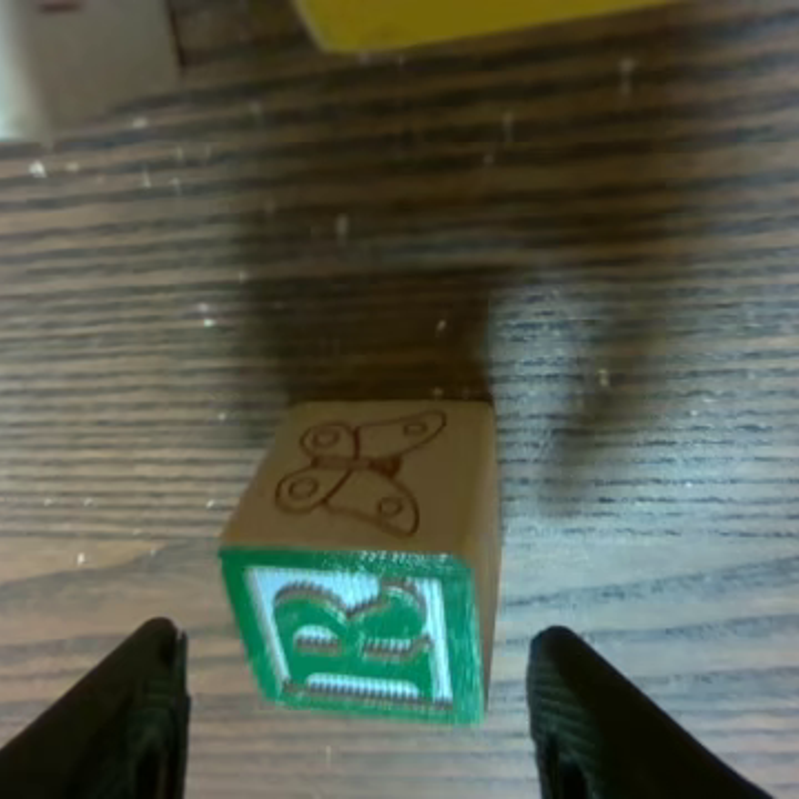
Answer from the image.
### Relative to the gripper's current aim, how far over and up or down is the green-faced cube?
Left: 0.1 cm / up: 2.2 cm.

